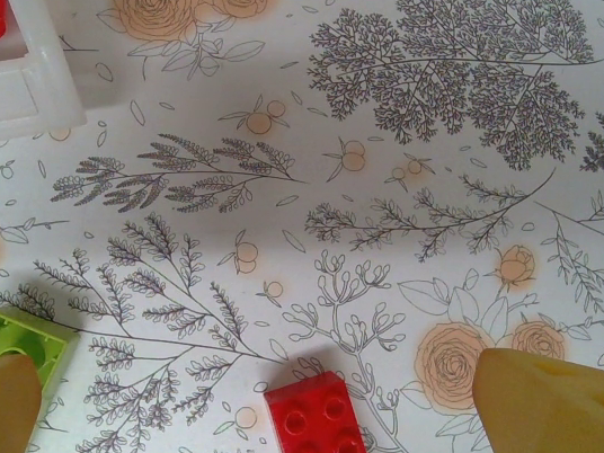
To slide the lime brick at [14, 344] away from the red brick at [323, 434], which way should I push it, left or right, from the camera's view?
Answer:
Left.
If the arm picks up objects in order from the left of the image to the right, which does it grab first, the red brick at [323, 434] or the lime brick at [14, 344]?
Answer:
The lime brick.
